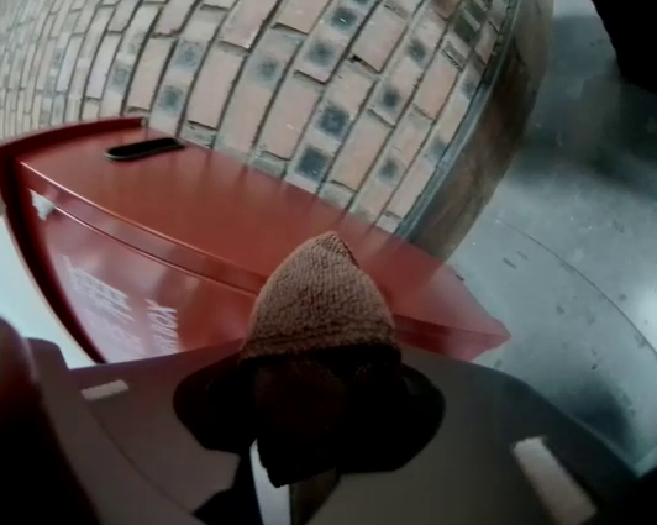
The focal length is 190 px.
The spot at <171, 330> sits 11 centimetres from the camera.
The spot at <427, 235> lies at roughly 36 centimetres from the camera.
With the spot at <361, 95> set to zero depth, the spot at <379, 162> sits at 7 centimetres.
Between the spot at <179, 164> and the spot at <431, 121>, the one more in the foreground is the spot at <179, 164>.
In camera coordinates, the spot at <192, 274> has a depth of 8 centimetres.
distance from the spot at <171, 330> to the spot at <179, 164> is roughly 14 centimetres
